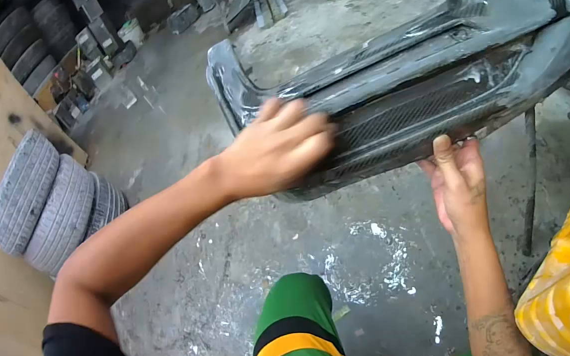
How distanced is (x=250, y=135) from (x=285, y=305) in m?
0.416

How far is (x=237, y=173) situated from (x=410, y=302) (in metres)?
0.706

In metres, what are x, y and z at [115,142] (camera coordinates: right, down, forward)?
(-1.461, -0.239, 2.290)

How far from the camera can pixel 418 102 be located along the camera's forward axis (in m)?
0.306

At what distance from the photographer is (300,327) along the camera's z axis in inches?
22.08

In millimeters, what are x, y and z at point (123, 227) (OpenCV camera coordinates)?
(-173, 55, 287)

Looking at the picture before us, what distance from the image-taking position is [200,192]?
33.3 cm

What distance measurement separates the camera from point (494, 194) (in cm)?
87.1

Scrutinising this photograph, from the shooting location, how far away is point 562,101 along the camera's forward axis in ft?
2.873

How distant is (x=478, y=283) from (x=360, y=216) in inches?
28.55

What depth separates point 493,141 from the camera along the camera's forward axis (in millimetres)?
960

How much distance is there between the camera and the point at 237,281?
3.583 ft

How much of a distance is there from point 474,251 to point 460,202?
6.4 cm

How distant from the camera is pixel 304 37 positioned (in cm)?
188.2

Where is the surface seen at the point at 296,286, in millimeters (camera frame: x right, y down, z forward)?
(16, 239, 649)

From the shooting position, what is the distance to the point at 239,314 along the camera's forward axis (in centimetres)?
100.3
